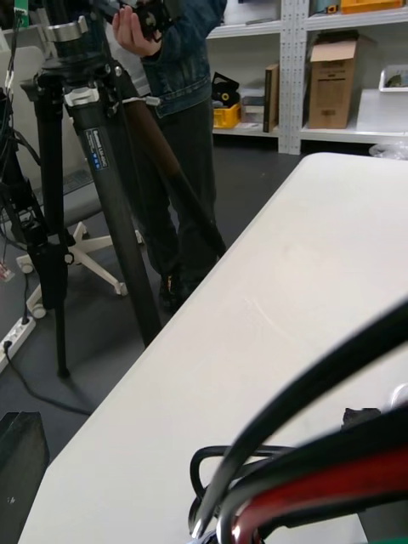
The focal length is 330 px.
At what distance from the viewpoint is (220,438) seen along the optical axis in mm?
313

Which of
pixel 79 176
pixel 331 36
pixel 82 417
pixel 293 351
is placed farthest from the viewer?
pixel 331 36

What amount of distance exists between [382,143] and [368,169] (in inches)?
70.60

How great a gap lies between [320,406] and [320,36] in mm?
2467

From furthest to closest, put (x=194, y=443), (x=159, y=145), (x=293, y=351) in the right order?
(x=159, y=145)
(x=293, y=351)
(x=194, y=443)

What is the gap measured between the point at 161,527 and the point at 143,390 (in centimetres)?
12.8

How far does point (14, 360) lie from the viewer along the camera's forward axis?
52.08 inches

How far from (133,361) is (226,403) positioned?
0.963 meters

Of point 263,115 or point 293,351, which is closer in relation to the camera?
point 293,351

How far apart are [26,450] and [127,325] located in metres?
1.329

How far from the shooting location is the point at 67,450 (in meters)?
0.323

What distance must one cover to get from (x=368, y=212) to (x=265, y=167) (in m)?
1.852

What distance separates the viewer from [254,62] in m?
2.461

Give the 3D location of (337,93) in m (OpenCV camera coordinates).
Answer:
(0.875, -1.146, 2.128)

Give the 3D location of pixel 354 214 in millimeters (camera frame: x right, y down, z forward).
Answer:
(264, -97, 571)

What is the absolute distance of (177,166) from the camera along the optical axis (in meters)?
0.689

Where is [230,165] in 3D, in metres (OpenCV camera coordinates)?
(0.215, -0.768, 2.426)

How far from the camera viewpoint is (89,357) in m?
1.282

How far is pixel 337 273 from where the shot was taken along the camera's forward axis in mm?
465

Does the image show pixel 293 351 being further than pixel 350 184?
No

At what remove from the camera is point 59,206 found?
611 mm

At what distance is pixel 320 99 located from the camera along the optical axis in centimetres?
219.3

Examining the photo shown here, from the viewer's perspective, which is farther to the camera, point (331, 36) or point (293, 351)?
point (331, 36)
